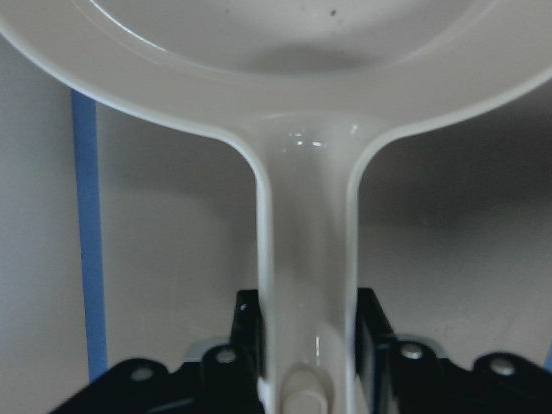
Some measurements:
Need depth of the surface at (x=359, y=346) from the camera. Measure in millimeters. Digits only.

143

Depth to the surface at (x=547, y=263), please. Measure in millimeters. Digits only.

223

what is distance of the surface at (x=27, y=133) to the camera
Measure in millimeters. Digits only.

198

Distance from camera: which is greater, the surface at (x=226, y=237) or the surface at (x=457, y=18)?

surface at (x=226, y=237)

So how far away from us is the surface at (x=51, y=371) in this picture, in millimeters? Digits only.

241

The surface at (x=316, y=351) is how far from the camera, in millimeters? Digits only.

155

